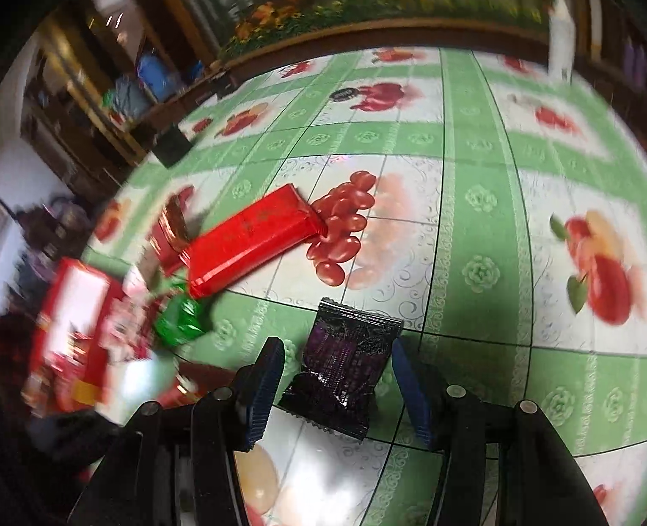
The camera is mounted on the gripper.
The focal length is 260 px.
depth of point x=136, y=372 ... 16.6 centimeters.
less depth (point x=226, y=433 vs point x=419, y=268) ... Point x=226, y=433.
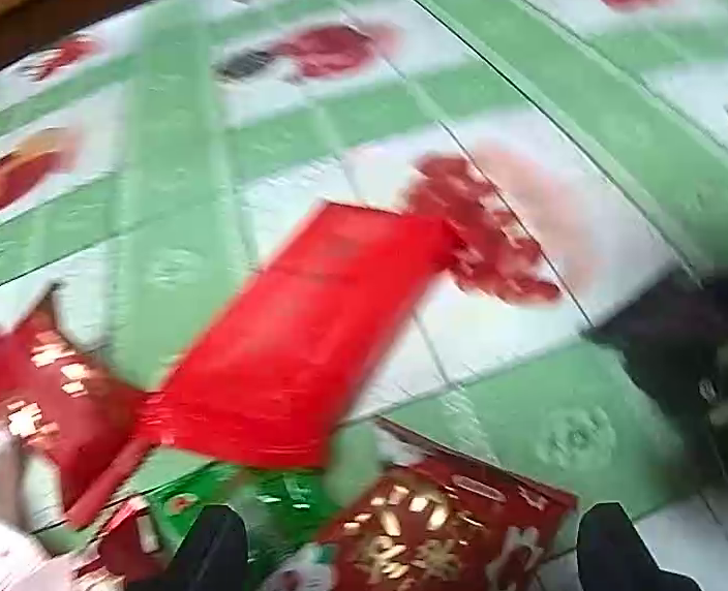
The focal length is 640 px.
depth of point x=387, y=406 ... 18.0 centimeters.
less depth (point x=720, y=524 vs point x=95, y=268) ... Point x=720, y=524.
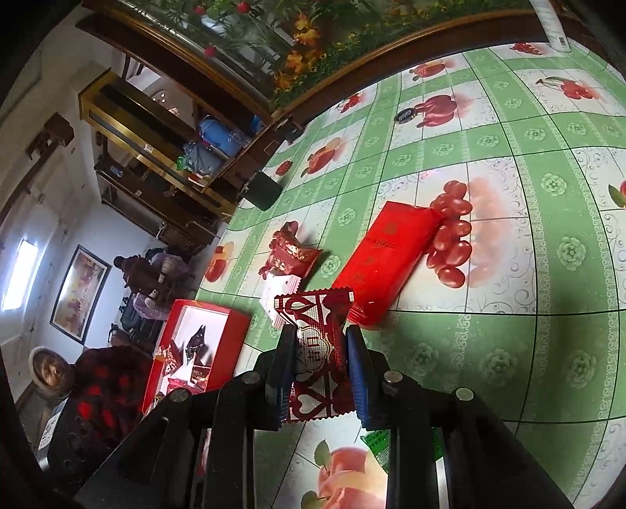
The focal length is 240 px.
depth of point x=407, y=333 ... 14.4 centimeters.
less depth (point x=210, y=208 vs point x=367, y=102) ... Point x=367, y=102.
